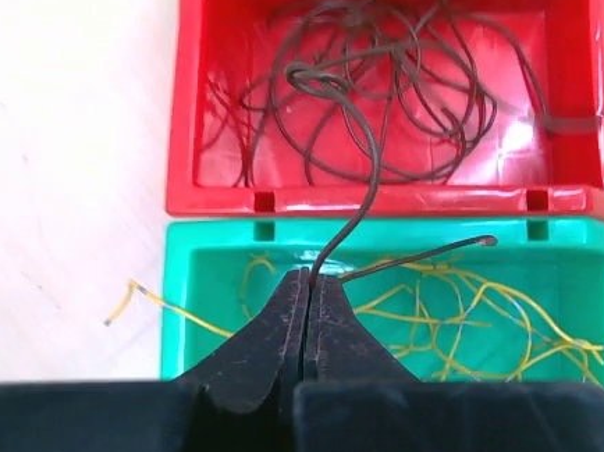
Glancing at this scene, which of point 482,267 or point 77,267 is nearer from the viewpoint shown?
point 482,267

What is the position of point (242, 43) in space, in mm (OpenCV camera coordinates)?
(-26, -81, 244)

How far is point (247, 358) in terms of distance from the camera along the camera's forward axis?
8.9cm

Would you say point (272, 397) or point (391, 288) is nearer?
point (272, 397)

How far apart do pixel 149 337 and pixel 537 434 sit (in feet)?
0.819

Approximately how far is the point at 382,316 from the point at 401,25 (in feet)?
0.452

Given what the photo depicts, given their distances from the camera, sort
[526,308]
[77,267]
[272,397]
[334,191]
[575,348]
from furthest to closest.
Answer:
1. [77,267]
2. [526,308]
3. [575,348]
4. [334,191]
5. [272,397]

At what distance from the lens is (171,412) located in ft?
0.120

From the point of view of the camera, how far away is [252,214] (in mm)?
179

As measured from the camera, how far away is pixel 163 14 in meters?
0.282

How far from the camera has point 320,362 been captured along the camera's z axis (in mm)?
86

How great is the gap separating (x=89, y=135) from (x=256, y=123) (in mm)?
88

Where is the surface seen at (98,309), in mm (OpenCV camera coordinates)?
(-98, 40, 268)

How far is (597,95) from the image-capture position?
205mm

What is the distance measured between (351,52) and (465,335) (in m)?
0.142

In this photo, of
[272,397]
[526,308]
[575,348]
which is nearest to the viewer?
[272,397]

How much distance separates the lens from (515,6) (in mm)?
249

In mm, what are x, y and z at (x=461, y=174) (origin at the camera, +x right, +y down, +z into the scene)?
(74, -24, 248)

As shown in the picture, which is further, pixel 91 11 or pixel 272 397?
pixel 91 11

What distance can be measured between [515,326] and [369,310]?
65 mm

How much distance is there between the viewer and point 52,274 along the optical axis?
0.273 meters

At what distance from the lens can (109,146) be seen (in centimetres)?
27.7

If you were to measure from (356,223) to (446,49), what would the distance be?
130 mm
